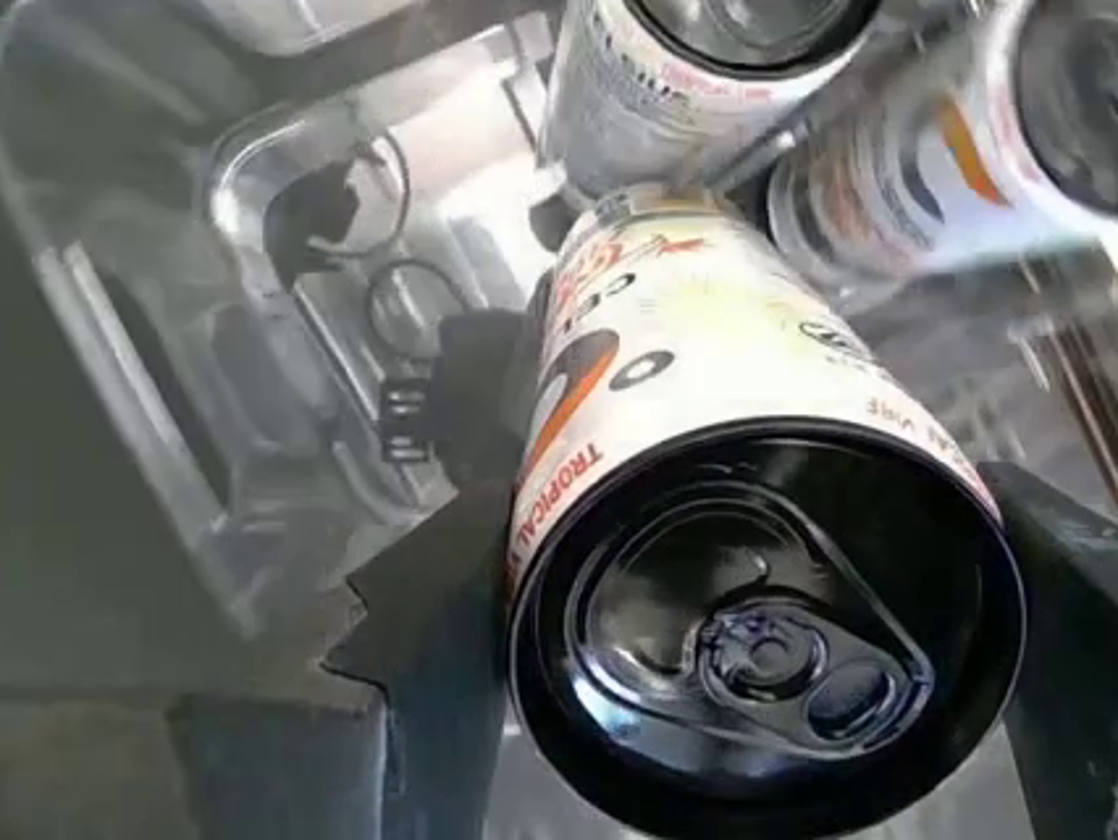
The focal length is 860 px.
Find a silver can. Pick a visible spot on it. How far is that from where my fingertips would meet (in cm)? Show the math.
Where the fingertips would meet: pixel (713, 521), depth: about 10.9 cm
Silver can: pixel (1072, 129), depth: about 16.3 cm
Forward = object depth - fingertip depth = 16.3 - 10.9 = 5.4 cm
Right of the fingertips: about 7.4 cm
Down from the fingertips: about -6.6 cm
Total distance = sqrt(forward^2 + right^2 + down^2) = sqrt(5.4^2 + 7.4^2 + (-6.6)^2) = 11.3 cm
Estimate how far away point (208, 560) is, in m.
0.288
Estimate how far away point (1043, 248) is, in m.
0.186
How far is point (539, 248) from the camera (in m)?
0.302
